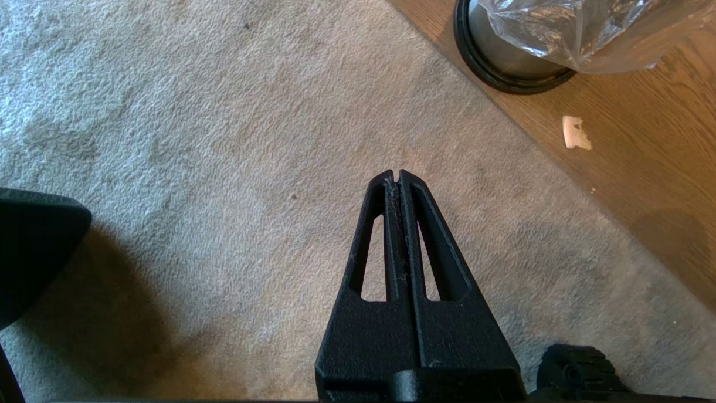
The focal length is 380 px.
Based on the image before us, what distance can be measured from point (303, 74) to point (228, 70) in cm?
12.1

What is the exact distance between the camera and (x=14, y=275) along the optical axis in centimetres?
53.6

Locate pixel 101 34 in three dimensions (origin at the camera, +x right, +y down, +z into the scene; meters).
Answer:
(-0.416, -0.270, 0.619)

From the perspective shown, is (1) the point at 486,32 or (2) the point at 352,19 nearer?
(1) the point at 486,32

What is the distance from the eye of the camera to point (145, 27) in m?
0.618

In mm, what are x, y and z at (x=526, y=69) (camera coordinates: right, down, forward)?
(257, -201, 575)

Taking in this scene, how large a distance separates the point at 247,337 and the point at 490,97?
563 millimetres

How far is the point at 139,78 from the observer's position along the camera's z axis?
62.0 cm

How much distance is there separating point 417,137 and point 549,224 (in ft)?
0.860

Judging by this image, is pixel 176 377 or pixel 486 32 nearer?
pixel 486 32

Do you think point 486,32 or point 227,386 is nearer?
point 486,32

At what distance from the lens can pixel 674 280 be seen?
0.631 metres

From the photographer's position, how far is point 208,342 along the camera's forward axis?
2.068ft

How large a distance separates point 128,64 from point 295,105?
279 millimetres

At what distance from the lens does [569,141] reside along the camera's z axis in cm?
62.7

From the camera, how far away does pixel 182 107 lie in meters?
0.621

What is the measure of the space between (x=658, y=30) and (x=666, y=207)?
0.422 meters

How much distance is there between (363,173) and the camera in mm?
623

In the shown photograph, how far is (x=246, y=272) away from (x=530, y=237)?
0.473m

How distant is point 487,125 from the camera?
62.3 cm

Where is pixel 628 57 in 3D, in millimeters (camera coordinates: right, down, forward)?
(242, -129, 336)
